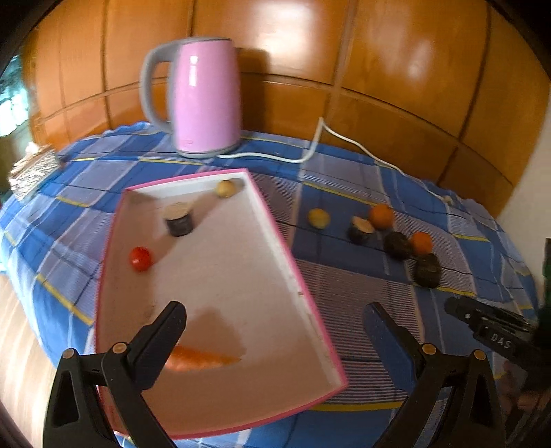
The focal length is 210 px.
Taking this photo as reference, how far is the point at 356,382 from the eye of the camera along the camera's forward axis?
0.143 metres

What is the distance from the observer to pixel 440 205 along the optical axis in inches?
13.77

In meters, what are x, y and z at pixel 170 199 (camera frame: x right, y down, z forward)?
(-0.146, -0.057, 0.271)

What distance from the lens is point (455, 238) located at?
0.316 meters

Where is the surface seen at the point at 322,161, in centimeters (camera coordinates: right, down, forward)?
(10.0, -16.1, 40.7)

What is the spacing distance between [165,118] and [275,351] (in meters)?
0.661

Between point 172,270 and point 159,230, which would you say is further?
point 159,230

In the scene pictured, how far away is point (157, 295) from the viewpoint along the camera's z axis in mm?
176

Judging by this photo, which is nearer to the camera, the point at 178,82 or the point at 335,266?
the point at 335,266

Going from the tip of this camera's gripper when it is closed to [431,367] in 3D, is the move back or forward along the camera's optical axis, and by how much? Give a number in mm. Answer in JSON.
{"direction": "back", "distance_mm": 82}

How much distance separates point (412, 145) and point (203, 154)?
1.666ft

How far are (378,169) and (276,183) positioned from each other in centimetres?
26.0

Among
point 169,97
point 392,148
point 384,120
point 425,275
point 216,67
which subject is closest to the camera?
point 425,275

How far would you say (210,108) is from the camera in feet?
0.999

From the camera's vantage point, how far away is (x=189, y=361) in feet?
0.418

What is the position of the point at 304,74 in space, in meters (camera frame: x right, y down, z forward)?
(0.071, -0.382, 0.375)

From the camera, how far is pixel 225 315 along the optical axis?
174mm

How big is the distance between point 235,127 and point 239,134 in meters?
0.027

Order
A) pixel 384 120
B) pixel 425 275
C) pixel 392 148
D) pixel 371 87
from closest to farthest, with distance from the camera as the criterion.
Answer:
pixel 425 275
pixel 371 87
pixel 384 120
pixel 392 148

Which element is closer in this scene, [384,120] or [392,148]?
[384,120]

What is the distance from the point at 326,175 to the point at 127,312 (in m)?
0.368

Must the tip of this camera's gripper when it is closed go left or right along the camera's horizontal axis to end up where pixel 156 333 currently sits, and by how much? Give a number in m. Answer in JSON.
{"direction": "left", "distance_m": 0.049}

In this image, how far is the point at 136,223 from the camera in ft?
0.767

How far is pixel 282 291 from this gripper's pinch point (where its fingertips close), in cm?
7.0

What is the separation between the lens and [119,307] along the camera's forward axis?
15.9 cm

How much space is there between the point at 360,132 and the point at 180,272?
1.636 ft

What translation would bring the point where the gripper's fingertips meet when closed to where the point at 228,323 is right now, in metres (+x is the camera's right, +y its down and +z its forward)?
(-0.039, 0.037, 0.040)
